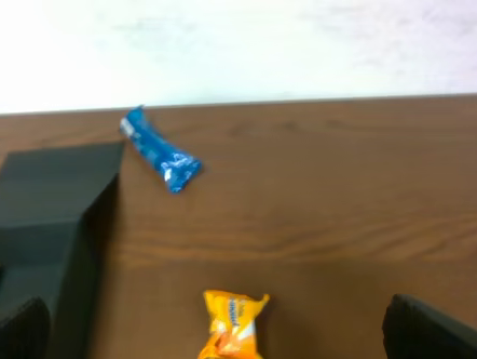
1. What is the fingertip distance to the blue snack packet located at <175, 163>? (in m) Digits only.
0.402
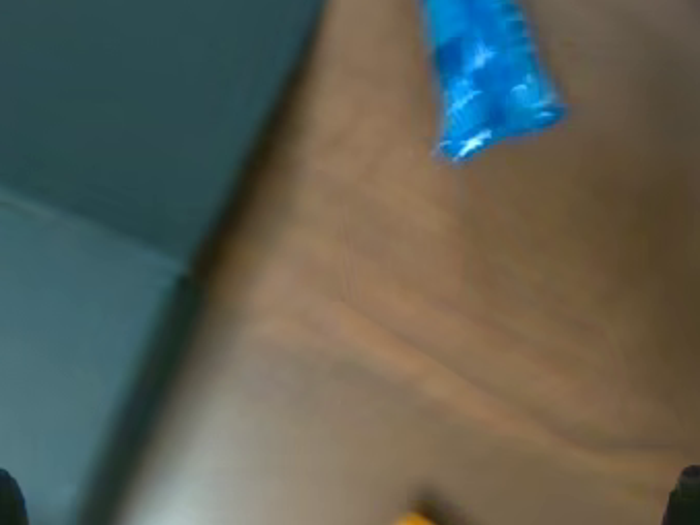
2. What is the fingertip distance to the blue snack packet located at <498, 91>? (in m) Digits only.
0.254
